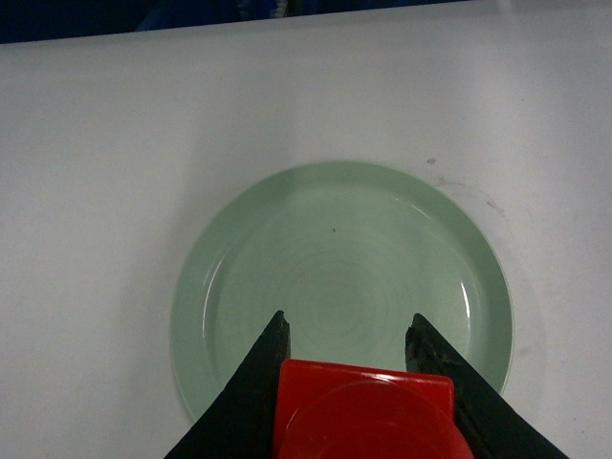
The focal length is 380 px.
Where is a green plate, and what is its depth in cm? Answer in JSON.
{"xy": [344, 249], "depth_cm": 24.2}
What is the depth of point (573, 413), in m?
0.189
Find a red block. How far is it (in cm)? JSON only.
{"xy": [363, 412], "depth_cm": 6.3}
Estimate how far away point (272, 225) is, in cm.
25.4
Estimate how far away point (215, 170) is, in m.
0.287
